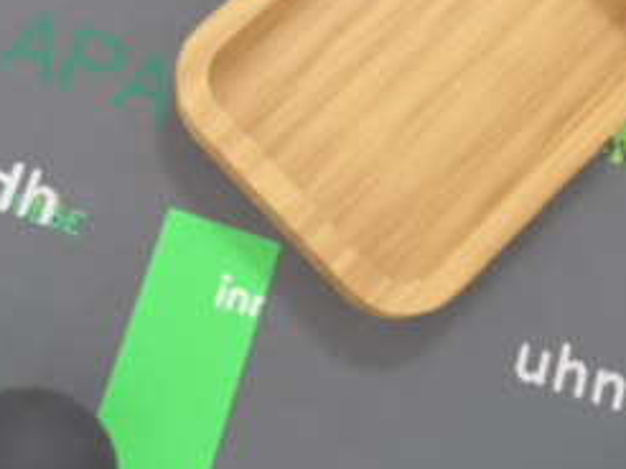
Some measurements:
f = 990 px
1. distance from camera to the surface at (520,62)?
The depth is 279 mm.
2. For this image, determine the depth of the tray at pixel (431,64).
Depth: 275 mm.
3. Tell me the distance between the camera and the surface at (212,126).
Maybe 252 mm.
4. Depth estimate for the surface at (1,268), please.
253 mm from the camera.
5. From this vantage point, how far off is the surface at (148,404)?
Its depth is about 254 mm.
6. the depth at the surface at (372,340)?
Roughly 264 mm.
